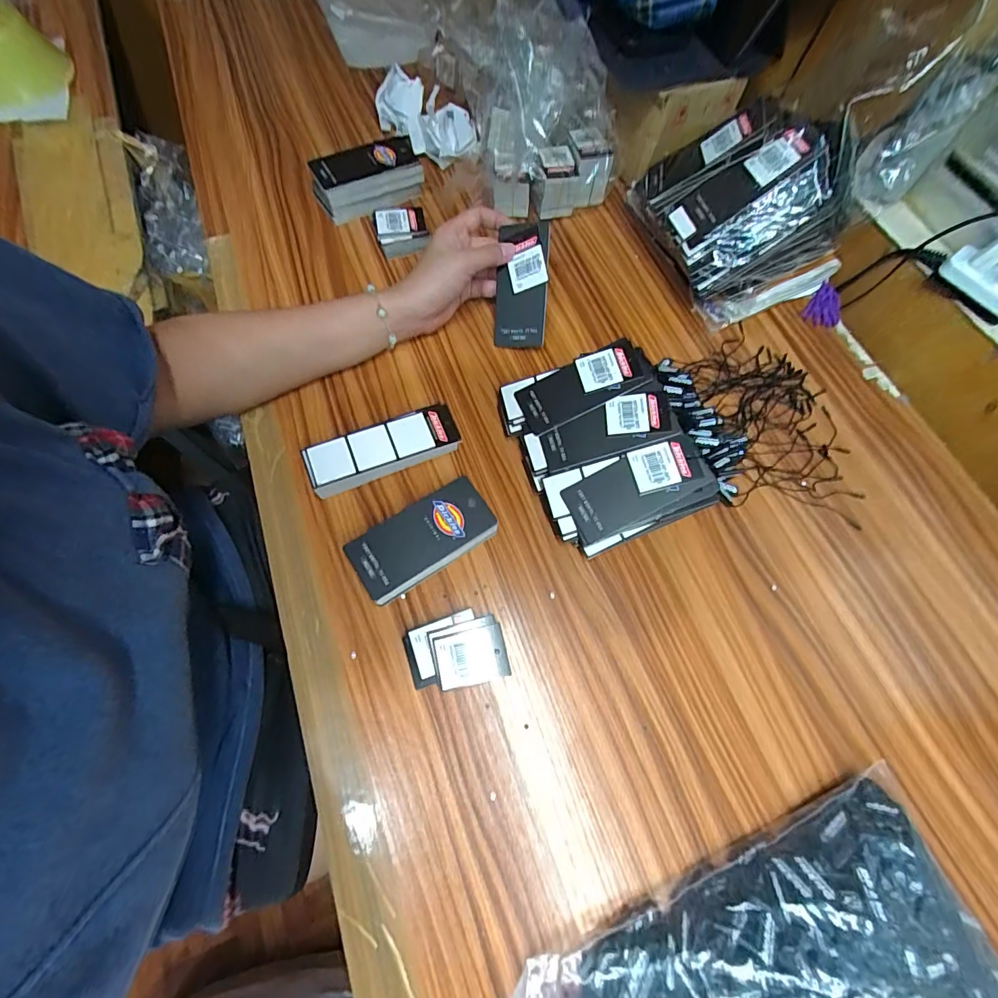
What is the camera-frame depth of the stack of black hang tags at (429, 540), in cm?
35.2
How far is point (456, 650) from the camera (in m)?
0.325
